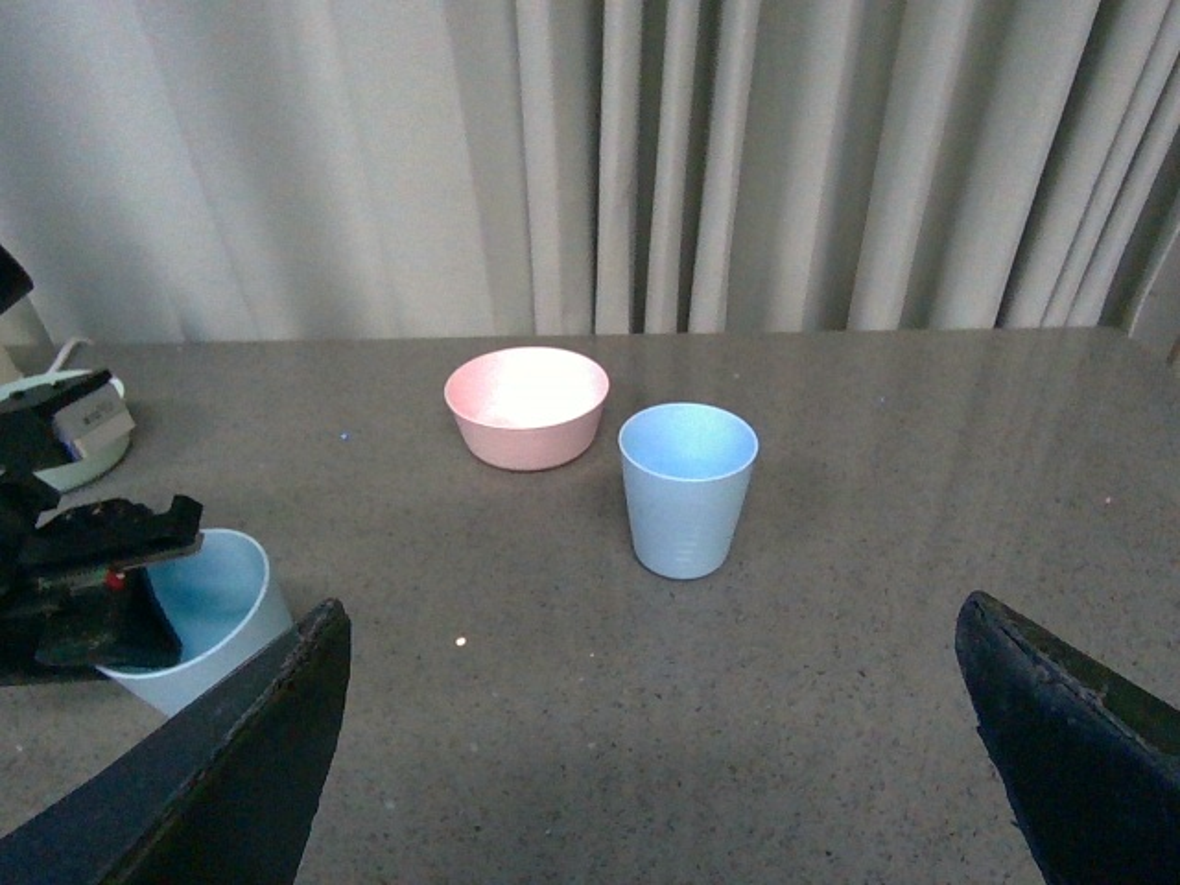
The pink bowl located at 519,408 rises 4cm from the table.
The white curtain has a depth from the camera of 63cm.
